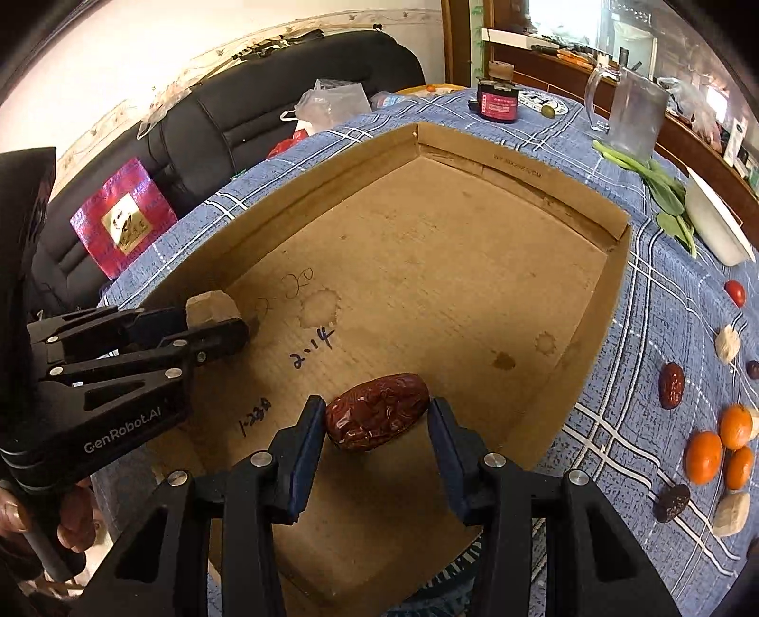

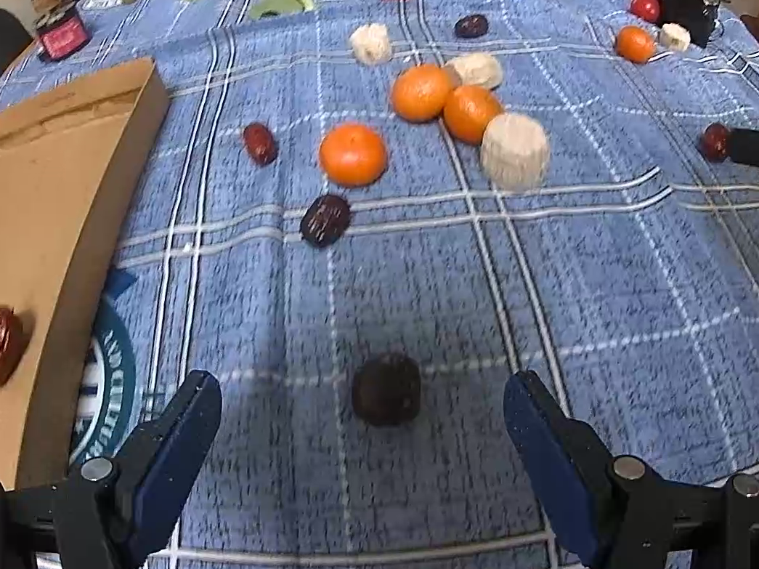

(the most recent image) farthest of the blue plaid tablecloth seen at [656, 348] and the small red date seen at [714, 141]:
The small red date.
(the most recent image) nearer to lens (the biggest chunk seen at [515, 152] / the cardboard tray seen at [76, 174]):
The biggest chunk.
